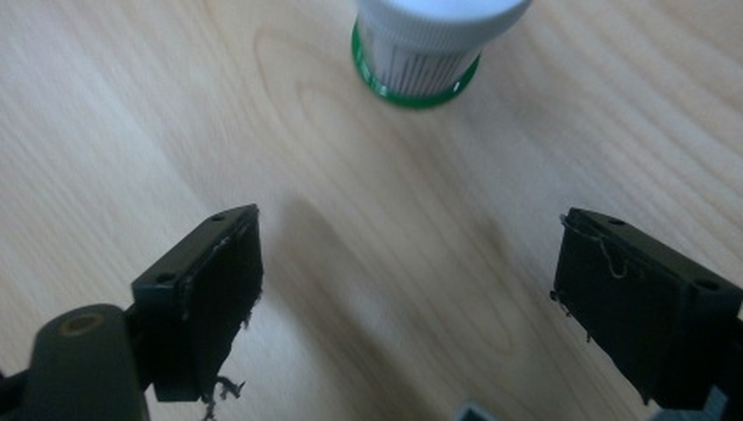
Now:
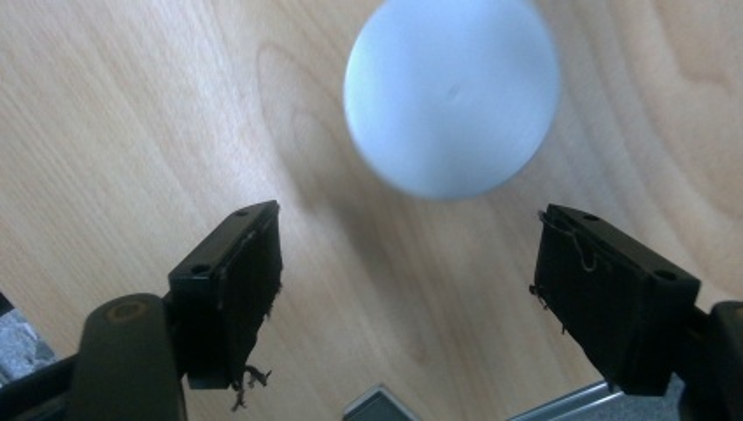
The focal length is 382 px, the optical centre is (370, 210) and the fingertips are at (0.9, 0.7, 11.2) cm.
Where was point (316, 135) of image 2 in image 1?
[327, 108]
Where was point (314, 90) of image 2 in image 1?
[317, 63]
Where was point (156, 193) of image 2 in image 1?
[167, 206]
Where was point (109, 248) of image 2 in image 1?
[120, 283]
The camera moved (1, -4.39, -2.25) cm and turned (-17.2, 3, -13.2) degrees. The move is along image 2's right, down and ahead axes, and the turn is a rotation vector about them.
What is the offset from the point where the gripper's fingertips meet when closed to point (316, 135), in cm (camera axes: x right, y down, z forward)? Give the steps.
In image 1: (327, 108)
Lens distortion: small
Without the rotation = (327, 108) rotated by (17.2, -3, 13.2) degrees = (342, -42)
Shift in y = -42 − 135 = -177 px
Pixels from centre = -42 − 210 = -252 px
Depth = (focal length × move down − pixels from centre × move ahead) ÷ shift = (382 × (-4.39) − (-252) × (-2.25)) ÷ (-177) = (-1676.98 − 567) ÷ (-177) = -2243.98 ÷ (-177) = 12.7 cm
Right of the camera = (x − centre x) × depth ÷ focal length = (316 − 370) × 12.7 ÷ 382 = -1.8 cm
Down from the camera = (y − centre y) × depth ÷ focal length = (135 − 210) × 12.7 ÷ 382 = -2.5 cm
From the fingertips = (right, down, depth) − fingertips = (-1.8, -2.5, 12.7) − (0.9, 0.7, 11.2) = (-2.7, -3.2, 1.5) cm
Between the fingers? no
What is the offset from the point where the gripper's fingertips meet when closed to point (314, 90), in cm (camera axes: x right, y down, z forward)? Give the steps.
In image 1: (317, 63)
Lens distortion: small
Without the rotation = (317, 63) rotated by (17.2, -3, 13.2) degrees = (341, -105)
Shift in y = -105 − 90 = -195 px
Pixels from centre = -105 − 210 = -315 px
Depth = (focal length × move down − pixels from centre × move ahead) ÷ shift = (382 × (-4.39) − (-315) × (-2.25)) ÷ (-195) = (-1676.98 − 708.75) ÷ (-195) = -2385.73 ÷ (-195) = 12.2 cm
Right of the camera = (x − centre x) × depth ÷ focal length = (314 − 370) × 12.2 ÷ 382 = -1.8 cm
Down from the camera = (y − centre y) × depth ÷ focal length = (90 − 210) × 12.2 ÷ 382 = -3.8 cm
From the fingertips = (right, down, depth) − fingertips = (-1.8, -3.8, 12.2) − (0.9, 0.7, 11.2) = (-2.7, -4.5, 1.0) cm
Between the fingers? no
